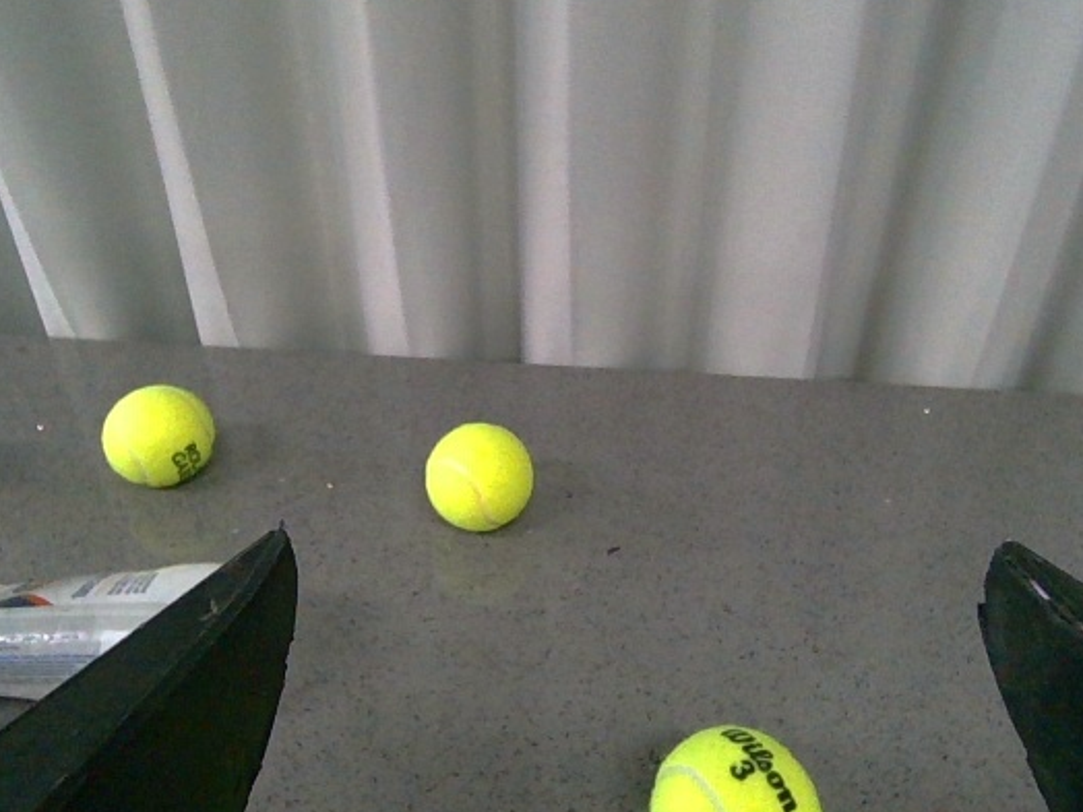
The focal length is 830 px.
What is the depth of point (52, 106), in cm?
65.1
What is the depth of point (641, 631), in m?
0.461
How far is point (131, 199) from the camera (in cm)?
71.1
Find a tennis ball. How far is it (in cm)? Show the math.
Location: (734, 798)
Opposite edges: (654, 793), (815, 793)
Span in the image = 815 − 654 = 161 px
True span ≈ 6.3 cm
Distance from the camera = focal length × true span / span in the image = 830 × 6.3 / 161 = 32.5 cm
